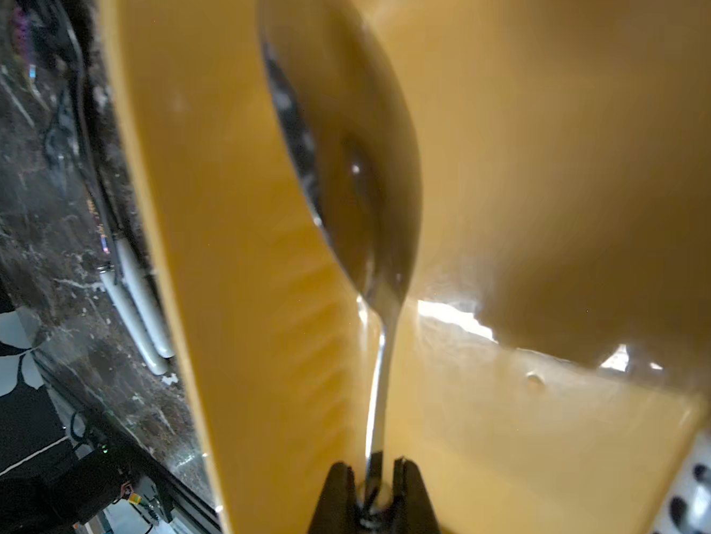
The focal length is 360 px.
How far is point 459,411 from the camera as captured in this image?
12.8cm

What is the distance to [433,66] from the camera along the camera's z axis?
3.79 inches

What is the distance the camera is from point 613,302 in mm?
88

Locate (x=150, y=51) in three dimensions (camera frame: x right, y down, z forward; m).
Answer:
(-0.039, -0.038, 0.071)

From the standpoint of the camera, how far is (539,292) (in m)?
0.10

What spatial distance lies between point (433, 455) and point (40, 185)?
376mm

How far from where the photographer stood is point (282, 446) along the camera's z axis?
5.18 inches

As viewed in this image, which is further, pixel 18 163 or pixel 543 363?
pixel 18 163

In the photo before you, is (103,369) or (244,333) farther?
(103,369)

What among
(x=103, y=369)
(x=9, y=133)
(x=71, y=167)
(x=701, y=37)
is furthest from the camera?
(x=103, y=369)

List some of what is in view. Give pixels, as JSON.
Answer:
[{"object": "spoon", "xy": [344, 122]}]

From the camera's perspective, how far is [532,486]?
118mm

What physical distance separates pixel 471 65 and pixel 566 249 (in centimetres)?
5.0

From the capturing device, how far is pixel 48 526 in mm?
380

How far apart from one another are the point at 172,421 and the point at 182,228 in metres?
0.30

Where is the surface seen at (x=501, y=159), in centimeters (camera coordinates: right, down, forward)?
(3.8, -2.6, 9.2)

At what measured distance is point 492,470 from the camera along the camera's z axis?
12.7 cm

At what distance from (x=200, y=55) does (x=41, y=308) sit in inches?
21.61
